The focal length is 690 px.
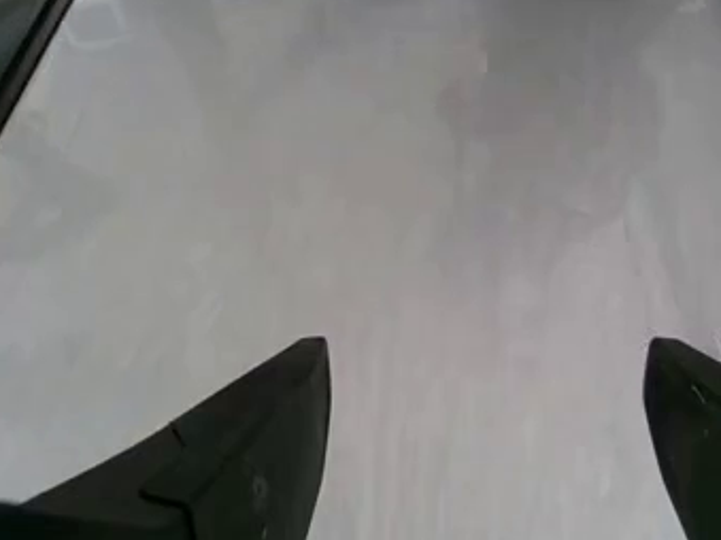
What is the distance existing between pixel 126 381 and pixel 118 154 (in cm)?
11.7

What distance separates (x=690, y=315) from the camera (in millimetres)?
234

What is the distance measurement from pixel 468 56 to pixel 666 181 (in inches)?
4.58

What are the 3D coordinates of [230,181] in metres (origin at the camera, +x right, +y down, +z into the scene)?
(-0.054, -0.038, 0.299)

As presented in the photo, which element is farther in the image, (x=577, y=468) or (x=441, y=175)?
(x=441, y=175)

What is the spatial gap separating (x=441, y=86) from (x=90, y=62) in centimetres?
17.9

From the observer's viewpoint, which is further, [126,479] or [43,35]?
[43,35]

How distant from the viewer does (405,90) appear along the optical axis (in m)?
0.321

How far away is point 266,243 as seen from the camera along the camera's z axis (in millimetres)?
277

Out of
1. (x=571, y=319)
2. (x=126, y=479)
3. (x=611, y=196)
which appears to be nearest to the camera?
(x=126, y=479)

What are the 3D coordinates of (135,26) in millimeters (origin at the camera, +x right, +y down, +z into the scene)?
(-118, -129, 374)

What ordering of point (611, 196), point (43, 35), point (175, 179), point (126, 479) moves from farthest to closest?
point (43, 35) > point (175, 179) > point (611, 196) > point (126, 479)

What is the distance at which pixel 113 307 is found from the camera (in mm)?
268

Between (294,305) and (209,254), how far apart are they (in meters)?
0.044

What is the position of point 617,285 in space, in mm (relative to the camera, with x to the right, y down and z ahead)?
(95, 6, 245)

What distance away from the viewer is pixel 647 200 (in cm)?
26.5

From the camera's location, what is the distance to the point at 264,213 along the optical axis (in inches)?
11.26

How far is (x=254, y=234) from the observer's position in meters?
0.281

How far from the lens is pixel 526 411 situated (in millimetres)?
222

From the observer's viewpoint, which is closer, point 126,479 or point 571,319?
point 126,479

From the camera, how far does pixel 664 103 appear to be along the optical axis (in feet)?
0.971

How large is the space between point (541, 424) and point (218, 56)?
0.798ft

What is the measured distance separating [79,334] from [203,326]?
46 mm
